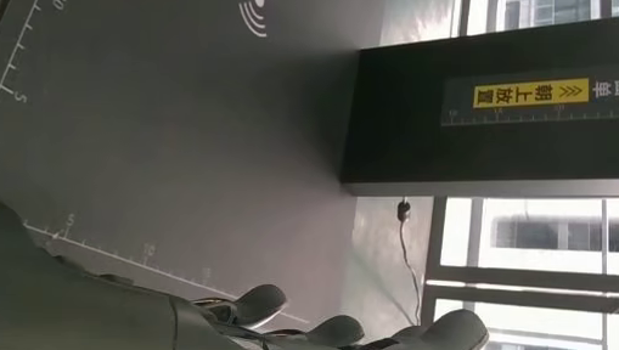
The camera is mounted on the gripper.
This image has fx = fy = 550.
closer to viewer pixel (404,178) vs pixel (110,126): Pixel (110,126).
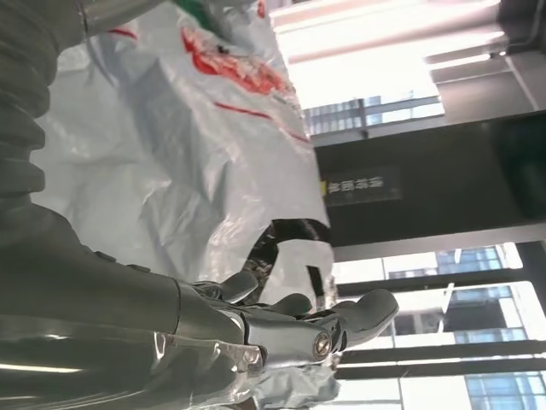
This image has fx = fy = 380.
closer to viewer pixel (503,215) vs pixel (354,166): Pixel (503,215).
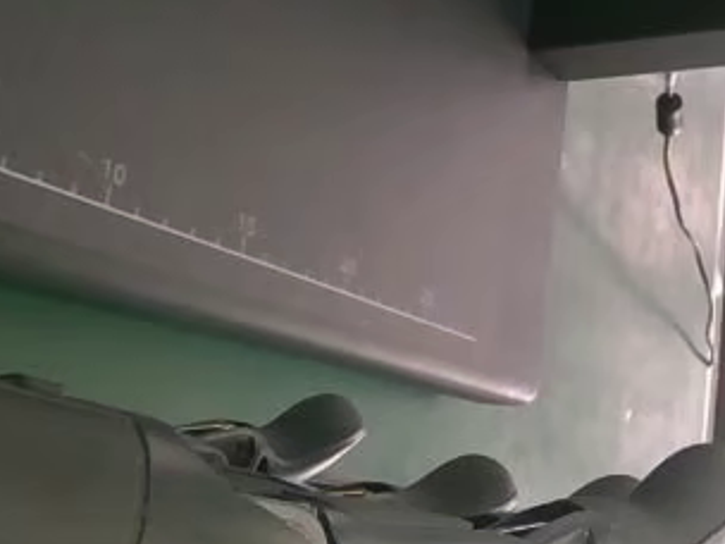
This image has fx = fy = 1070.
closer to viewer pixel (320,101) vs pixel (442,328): Pixel (320,101).
